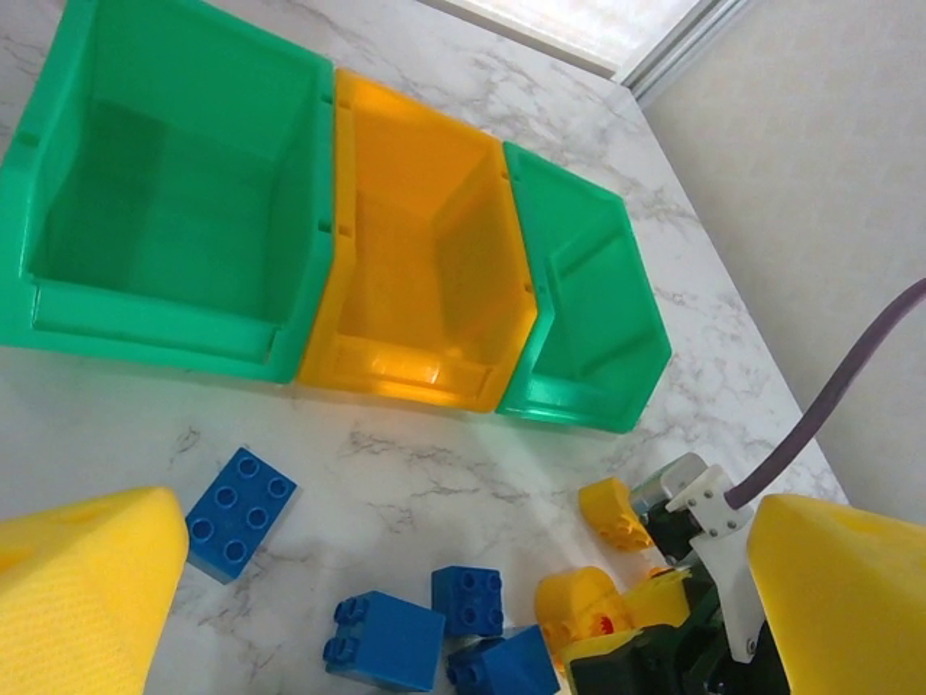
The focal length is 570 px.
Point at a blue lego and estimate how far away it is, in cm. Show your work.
Position in the image: (229, 521)
Edge pixels: (202, 495), (263, 537)
Size in the image = √((263 - 202)² + (537 - 495)²) = 74 px
Real size ≈ 3.1 cm
Depth = focal length × real size / size in the image = 570 × 3.1 / 74 = 23.9 cm
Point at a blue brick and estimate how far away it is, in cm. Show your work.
Position in the image: (465, 592)
Edge pixels: (431, 601), (501, 601)
Size in the image = 501 - 431 = 70 px
Real size ≈ 3.6 cm
Depth = focal length × real size / size in the image = 570 × 3.6 / 70 = 29.3 cm
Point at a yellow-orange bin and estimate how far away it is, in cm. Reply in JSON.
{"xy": [426, 317], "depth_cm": 37.6}
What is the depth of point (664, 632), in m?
0.251
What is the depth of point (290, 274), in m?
0.276
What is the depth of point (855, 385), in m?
0.641
